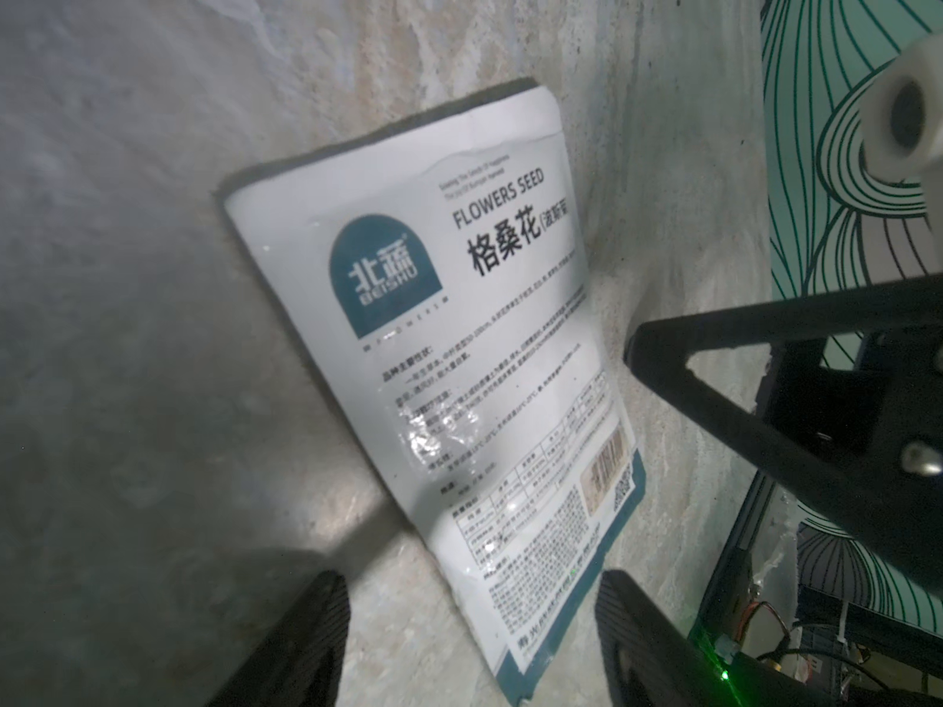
Q1. hand lined up w/ the packet seen at (463, 366) to within 1 inch? Reply YES or NO.
A1. NO.

